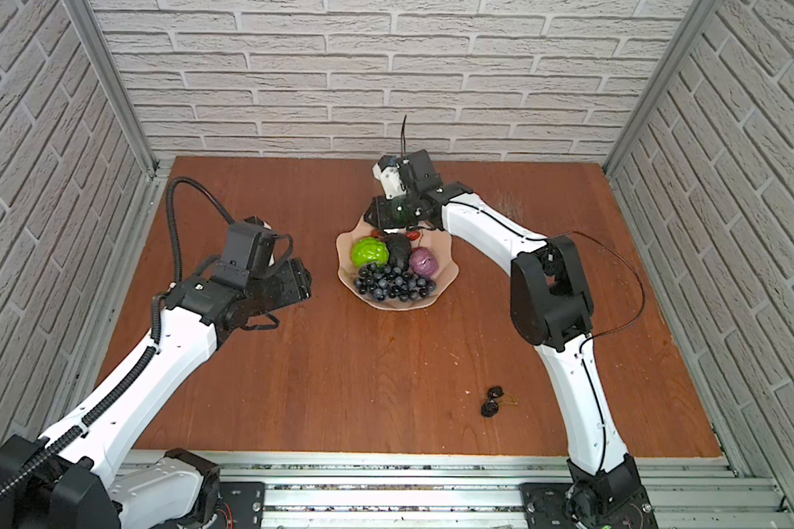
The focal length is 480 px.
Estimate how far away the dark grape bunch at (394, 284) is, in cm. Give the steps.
Edges: (353, 279), (434, 290)
Real size ≈ 16.1 cm
Size in pixels = √((434 - 353)² + (290 - 279)²) = 82 px
Distance from the camera = focal length · real size / size in pixels = 480 · 16.1 / 82 = 94.2 cm
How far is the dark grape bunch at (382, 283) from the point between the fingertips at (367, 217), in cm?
17.9
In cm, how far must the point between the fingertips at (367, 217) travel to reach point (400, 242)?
8.8
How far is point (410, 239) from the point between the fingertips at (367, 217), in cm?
10.4
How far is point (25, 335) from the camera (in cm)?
80.4
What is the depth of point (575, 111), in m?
1.167
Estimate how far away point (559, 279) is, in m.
0.682
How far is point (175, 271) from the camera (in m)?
0.636
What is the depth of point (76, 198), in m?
0.952
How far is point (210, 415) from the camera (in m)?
0.851
